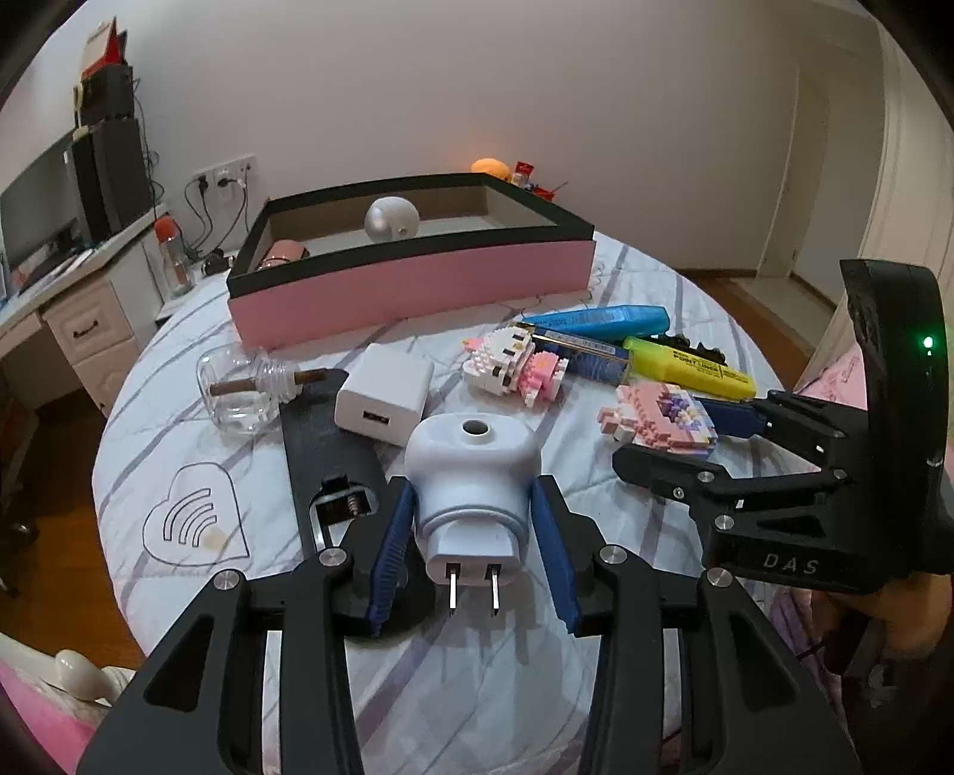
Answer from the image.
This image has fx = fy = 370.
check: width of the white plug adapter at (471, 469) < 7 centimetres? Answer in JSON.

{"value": true}

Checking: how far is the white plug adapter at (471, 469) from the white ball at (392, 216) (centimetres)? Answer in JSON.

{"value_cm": 22.0}

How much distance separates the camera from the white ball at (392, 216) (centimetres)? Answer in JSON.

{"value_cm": 25.3}

